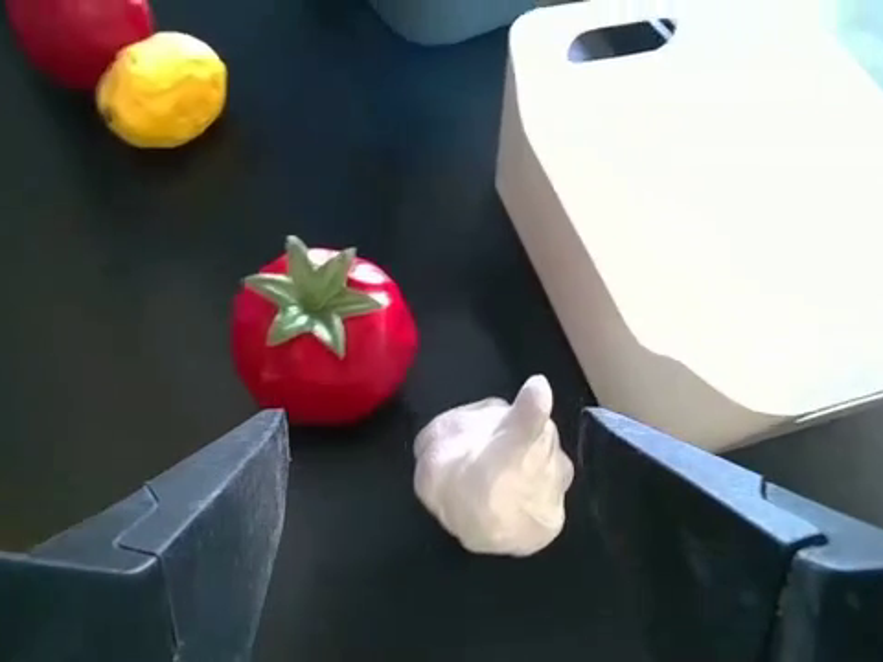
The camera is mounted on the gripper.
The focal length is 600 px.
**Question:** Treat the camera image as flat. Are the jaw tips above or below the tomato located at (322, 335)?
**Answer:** below

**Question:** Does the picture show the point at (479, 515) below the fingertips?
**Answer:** yep

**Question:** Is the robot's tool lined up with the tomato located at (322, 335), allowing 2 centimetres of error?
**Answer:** nope

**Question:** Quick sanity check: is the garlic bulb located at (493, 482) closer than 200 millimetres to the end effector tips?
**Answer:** yep

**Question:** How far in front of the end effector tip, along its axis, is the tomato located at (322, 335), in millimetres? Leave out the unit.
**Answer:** 94

